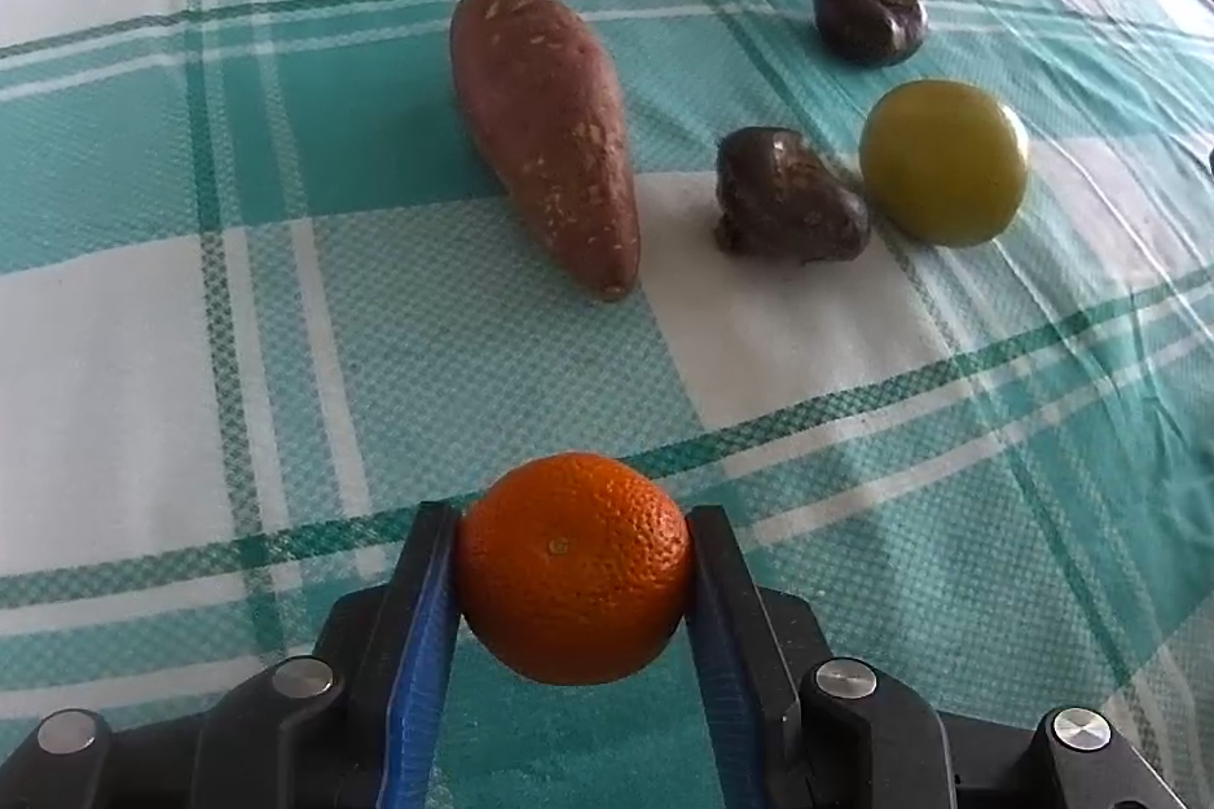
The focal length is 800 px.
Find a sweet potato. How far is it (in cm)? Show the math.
Location: (536, 86)
Opposite edges: (487, 160), (623, 115)
Size in the image = sqrt((623 - 487)**2 + (160 - 115)**2) = 143 px
Physical size ~ 3.4 cm
Distance = focal length * physical size / size in the image = 800 * 3.4 / 143 = 19.0 cm
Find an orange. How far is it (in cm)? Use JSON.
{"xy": [572, 559], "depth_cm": 10.2}
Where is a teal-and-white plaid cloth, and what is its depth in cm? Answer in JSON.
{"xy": [220, 297], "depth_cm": 16.8}
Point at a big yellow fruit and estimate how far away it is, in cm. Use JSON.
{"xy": [946, 155], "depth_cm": 19.5}
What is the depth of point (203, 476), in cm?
14.5
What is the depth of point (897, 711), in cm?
6.9
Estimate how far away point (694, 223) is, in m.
0.207
